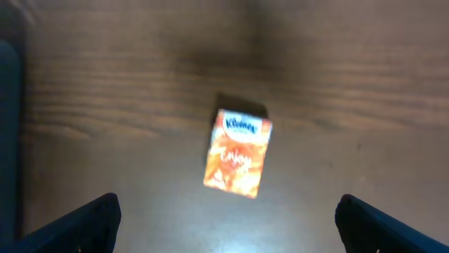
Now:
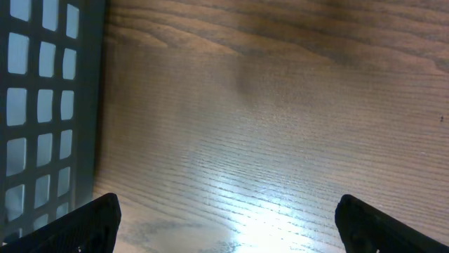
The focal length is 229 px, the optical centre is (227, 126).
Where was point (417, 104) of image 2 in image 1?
[309, 155]
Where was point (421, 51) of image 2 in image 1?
[301, 114]
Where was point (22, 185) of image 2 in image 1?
out of view
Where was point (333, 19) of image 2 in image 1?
[232, 97]
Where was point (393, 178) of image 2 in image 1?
[308, 219]
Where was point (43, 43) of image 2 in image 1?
out of view
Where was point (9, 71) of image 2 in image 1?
out of view
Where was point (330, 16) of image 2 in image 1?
[229, 95]
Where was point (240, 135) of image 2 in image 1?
[171, 209]
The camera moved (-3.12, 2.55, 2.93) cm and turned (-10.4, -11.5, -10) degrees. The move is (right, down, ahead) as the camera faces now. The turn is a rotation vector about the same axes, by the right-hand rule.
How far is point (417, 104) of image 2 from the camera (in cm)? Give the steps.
Match in image 1: (309, 155)
Lens distortion: small
Corrected for the turn = (309, 155) rotated by (10.4, 11.5, 10) degrees = (361, 133)
Disparity in x = 361 - 417 = -56 px
Pixels from centre = 361 - 227 = 134 px
Depth = (focal length * move right - pixels from centre * move ahead) / disparity = (229 * (-3.12) - 134 * 2.93) / (-56) = (-714.48 - 392.62) / (-56) = -1107.1 / (-56) = 19.8 cm
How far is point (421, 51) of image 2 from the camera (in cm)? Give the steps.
Match in image 1: (301, 114)
Lens distortion: small
Corrected for the turn = (301, 114) rotated by (10.4, 11.5, 10) degrees = (363, 87)
Disparity in x = 363 - 421 = -58 px
Pixels from centre = 363 - 227 = 136 px
Depth = (focal length * move right - pixels from centre * move ahead) / disparity = (229 * (-3.12) - 136 * 2.93) / (-58) = (-714.48 - 398.48) / (-58) = -1112.96 / (-58) = 19.2 cm
